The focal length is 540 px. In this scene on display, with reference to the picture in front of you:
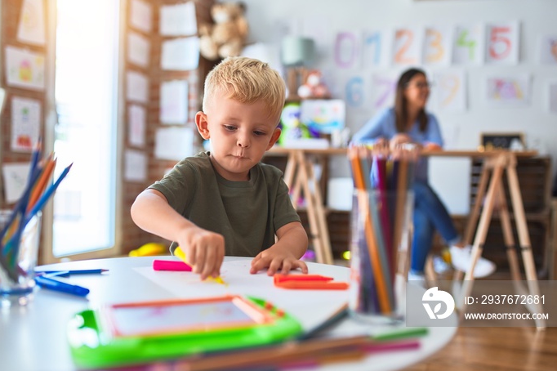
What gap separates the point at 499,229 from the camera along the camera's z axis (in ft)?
12.5

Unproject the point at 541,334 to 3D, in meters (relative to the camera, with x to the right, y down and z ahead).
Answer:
(1.03, 0.58, 2.11)

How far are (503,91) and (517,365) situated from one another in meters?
2.63

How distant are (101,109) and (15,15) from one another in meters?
0.94

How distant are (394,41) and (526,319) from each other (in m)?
2.36

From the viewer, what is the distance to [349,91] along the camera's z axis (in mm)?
4085

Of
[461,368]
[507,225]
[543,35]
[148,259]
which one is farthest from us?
[543,35]

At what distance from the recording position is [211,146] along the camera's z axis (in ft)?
3.69

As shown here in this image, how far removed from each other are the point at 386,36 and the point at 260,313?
3.84 m

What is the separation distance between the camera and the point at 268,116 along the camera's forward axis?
3.40ft

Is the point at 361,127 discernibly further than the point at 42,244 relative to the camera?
Yes

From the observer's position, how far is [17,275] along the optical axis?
579mm

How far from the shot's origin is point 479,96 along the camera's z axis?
3897 mm

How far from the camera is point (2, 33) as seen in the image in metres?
2.58

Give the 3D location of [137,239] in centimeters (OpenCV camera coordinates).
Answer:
(-101, 39, 384)

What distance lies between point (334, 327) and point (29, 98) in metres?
2.71

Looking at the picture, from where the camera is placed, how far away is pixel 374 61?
4054mm

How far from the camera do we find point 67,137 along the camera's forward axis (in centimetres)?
318

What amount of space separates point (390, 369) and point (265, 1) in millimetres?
4170

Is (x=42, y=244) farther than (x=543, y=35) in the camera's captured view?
No

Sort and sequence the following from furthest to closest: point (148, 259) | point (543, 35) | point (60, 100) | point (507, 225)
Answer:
point (543, 35) > point (60, 100) > point (507, 225) > point (148, 259)

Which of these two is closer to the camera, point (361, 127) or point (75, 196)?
point (75, 196)

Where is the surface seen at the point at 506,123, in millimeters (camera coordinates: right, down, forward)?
(1639, -443, 3861)
